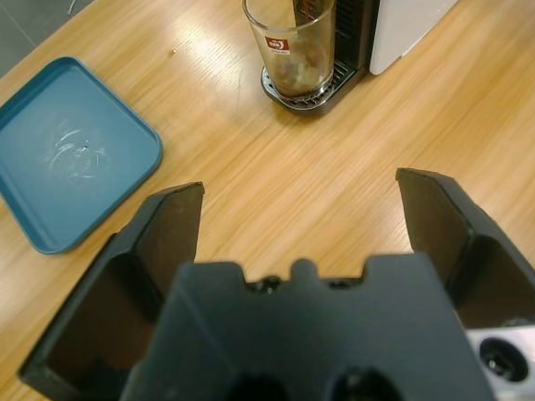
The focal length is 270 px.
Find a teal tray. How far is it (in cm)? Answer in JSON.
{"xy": [69, 148], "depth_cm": 31.8}
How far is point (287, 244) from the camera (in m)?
0.26
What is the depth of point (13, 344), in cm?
25.7
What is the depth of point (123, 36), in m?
0.36
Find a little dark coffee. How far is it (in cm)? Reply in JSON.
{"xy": [294, 76], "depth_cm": 24.0}
